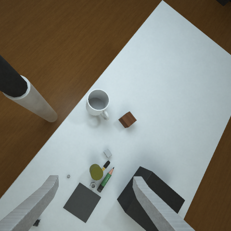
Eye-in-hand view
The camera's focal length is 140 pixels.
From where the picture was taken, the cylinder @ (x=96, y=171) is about 0.420 m away.
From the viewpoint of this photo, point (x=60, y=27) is 1.172 m away.
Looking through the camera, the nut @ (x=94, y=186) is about 0.458 m away.
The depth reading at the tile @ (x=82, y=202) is 0.443 m.
